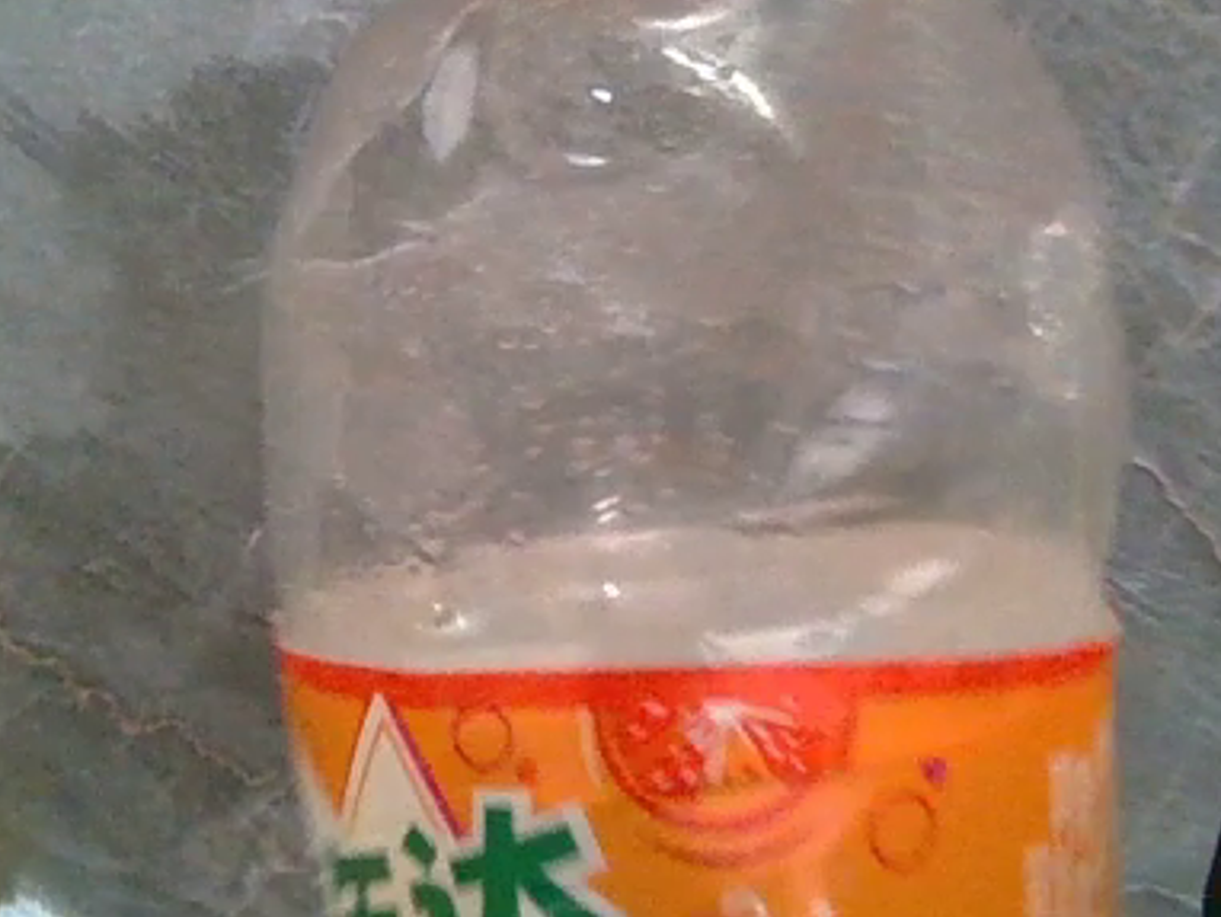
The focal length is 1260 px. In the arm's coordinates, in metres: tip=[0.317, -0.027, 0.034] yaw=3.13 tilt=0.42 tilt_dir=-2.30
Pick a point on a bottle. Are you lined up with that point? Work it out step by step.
Bottle: pixel (698, 394)
Where the gripper would land: (588, 854)
Gap right in the picture ~ 0.003 m
Gap up in the picture ~ 0.037 m
Picture right, in the arm's axes = (cos(yaw), sin(yaw)) = (cos(3.13), sin(3.13)) = (-1.000, 0.012)
Picture up, in the arm's axes = (-sin(yaw), cos(yaw)) = (-0.012, -1.000)
Move = gap right * picture right + gap up * picture up = 0.003 * (-1.000, 0.012) + 0.037 * (-0.012, -1.000) = (-0.003, -0.037) m
New position = tip + move = (0.317, -0.027) + (-0.003, -0.037) = (0.314, -0.064) m
Distance to move = sqrt((-0.003)**2 + (-0.037)**2) = 0.037 m
Lined up (within 0.02 m)? 0.037 >= 0.02, so no
